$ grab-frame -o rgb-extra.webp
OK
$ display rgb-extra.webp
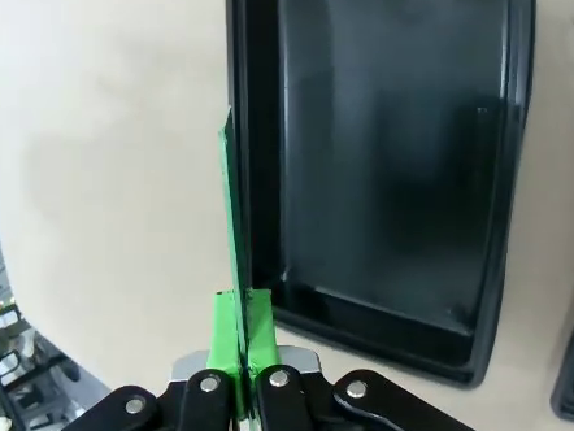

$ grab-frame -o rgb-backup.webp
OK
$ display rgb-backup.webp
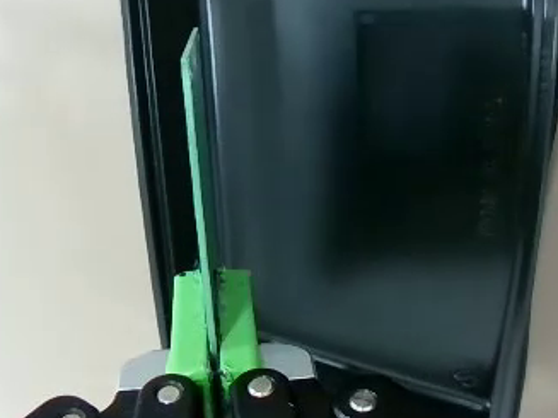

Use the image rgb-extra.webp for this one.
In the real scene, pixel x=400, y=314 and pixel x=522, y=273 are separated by 6.8 cm, point to point.
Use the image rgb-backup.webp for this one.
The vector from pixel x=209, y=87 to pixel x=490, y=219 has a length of 10.9 cm.
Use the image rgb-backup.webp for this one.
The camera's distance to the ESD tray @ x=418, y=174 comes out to 19.0 cm.
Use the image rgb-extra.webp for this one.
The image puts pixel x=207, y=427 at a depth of 8.9 cm.
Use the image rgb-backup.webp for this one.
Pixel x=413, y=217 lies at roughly 19.6 cm from the camera.
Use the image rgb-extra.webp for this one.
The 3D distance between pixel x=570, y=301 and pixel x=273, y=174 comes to 16.2 cm.
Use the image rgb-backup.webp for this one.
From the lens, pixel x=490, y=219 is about 18.1 cm away.
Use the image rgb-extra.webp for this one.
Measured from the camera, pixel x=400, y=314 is 23.7 cm away.
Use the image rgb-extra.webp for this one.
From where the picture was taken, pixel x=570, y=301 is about 18.5 cm away.
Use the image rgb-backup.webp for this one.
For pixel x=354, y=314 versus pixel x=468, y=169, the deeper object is pixel x=354, y=314.
